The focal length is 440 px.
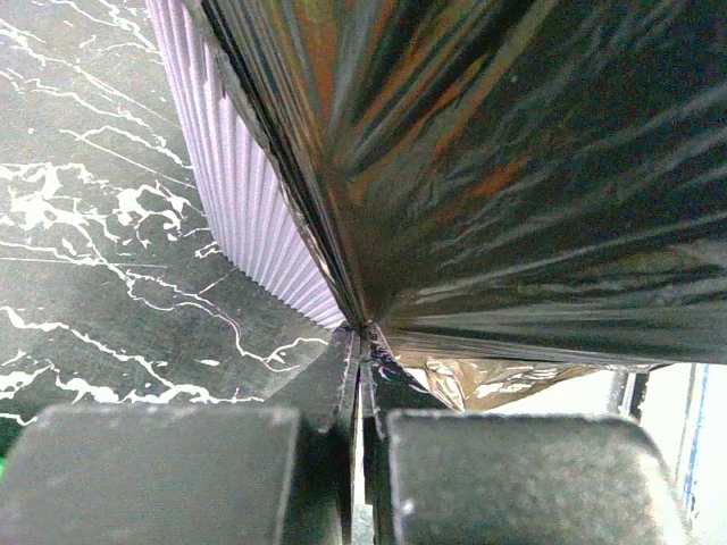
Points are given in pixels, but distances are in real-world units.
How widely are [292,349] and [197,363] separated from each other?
6.1 cm

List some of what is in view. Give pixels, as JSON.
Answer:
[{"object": "film", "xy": [510, 170]}, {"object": "bin wall", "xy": [244, 216]}]

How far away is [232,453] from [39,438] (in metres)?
0.016

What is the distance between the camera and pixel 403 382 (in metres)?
0.094

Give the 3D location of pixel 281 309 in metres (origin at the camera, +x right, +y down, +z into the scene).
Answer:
(-0.057, 0.022, 0.302)

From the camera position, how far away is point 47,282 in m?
0.263

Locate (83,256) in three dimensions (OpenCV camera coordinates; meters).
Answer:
(-0.175, -0.013, 0.272)

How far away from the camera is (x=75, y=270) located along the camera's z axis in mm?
269

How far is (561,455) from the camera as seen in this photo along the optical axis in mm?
36

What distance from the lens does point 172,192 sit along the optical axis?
29.7 centimetres

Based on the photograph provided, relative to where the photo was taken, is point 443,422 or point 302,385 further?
point 302,385

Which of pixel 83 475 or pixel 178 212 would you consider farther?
pixel 178 212

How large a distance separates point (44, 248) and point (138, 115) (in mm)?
107

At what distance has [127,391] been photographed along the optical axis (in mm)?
263

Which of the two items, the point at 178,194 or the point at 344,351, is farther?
the point at 178,194

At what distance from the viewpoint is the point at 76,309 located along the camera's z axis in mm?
264

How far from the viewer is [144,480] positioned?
1.36 inches

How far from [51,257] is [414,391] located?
0.270 meters
